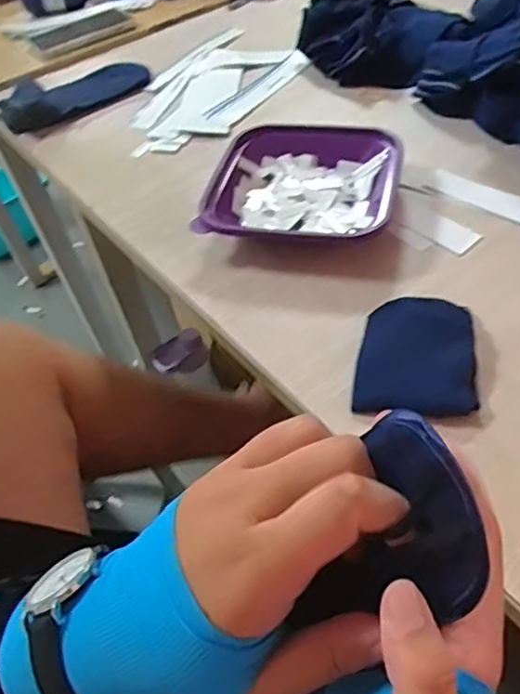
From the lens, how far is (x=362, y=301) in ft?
1.689

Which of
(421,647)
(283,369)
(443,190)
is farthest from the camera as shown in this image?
(443,190)

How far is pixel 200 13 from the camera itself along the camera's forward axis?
3.400ft

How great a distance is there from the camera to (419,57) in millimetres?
726

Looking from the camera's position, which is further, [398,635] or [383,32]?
[383,32]

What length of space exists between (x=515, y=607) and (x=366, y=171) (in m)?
0.431

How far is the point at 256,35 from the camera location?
95.9cm

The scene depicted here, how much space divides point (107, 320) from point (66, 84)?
1.182 m

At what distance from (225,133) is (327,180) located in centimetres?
18.2

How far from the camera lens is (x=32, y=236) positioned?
2.144 metres

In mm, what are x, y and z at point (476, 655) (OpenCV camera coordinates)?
(86, 122, 243)

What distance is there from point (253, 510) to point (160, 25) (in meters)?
1.006

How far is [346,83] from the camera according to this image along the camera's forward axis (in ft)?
2.530

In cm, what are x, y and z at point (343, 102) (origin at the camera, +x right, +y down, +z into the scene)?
(10.5, -31.0, 74.6)

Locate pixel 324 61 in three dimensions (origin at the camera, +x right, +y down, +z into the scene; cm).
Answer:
(8.6, -38.0, 78.0)

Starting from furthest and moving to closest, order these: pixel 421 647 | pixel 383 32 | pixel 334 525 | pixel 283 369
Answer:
pixel 383 32 → pixel 283 369 → pixel 334 525 → pixel 421 647

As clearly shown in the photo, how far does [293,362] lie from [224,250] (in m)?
0.151

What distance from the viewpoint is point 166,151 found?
29.28 inches

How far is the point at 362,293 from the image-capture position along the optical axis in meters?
0.522

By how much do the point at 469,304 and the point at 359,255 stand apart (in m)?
0.108

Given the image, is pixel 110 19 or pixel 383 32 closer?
pixel 383 32

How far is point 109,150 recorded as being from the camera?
77.1 cm
